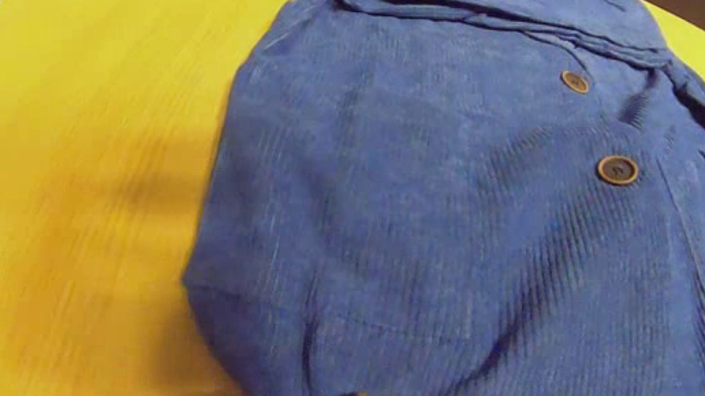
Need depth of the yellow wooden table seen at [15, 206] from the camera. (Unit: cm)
Its depth is about 19.5 centimetres.
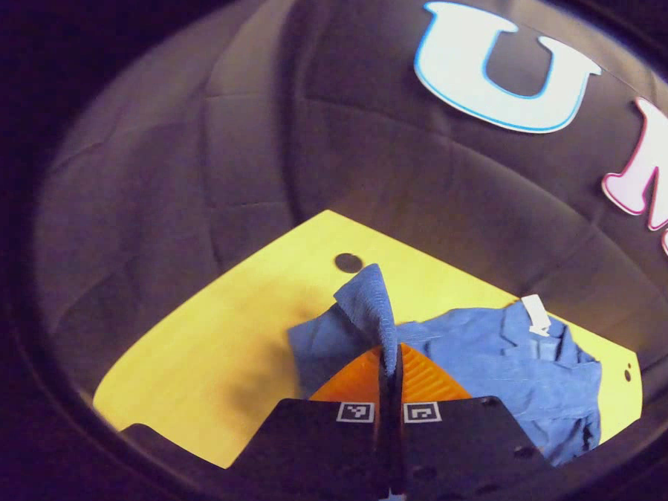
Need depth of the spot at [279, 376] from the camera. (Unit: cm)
Its depth is about 26.5 centimetres.
